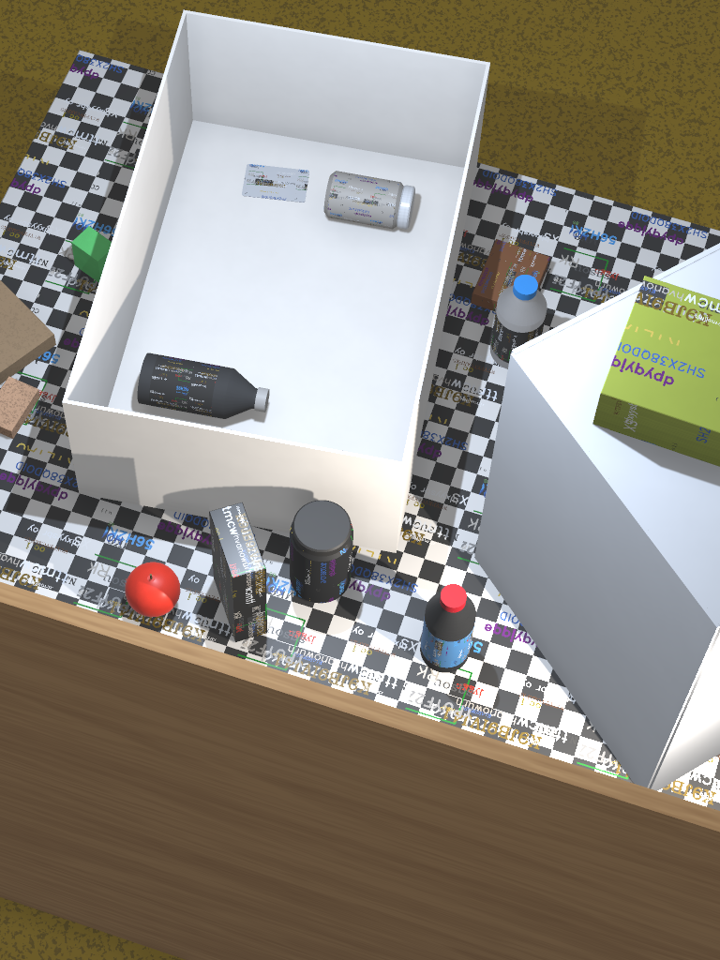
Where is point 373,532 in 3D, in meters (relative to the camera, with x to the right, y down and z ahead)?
(0.016, 0.063, 2.494)

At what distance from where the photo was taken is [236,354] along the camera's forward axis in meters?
2.66

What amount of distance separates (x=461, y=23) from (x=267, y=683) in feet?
6.92

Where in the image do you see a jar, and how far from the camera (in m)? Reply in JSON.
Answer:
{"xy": [368, 201], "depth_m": 2.712}

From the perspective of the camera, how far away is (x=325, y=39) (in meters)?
2.64

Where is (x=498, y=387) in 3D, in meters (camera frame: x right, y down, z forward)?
(0.178, -0.119, 2.649)

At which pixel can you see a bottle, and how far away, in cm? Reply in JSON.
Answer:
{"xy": [517, 318], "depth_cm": 256.7}

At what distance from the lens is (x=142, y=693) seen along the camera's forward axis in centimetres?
208.6

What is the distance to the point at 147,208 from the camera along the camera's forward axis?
263.3 centimetres

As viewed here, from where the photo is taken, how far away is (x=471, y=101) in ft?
8.83

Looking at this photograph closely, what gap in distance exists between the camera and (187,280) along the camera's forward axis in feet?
8.89

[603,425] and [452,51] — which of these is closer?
[603,425]

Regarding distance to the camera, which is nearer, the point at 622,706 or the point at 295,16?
the point at 622,706

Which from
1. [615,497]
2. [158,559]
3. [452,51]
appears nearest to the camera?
[615,497]

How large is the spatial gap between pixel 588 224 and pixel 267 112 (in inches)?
18.06

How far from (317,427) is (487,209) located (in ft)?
1.36

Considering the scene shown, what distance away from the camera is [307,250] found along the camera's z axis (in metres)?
2.74

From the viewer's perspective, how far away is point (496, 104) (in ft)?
12.14

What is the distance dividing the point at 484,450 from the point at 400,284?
0.880 ft
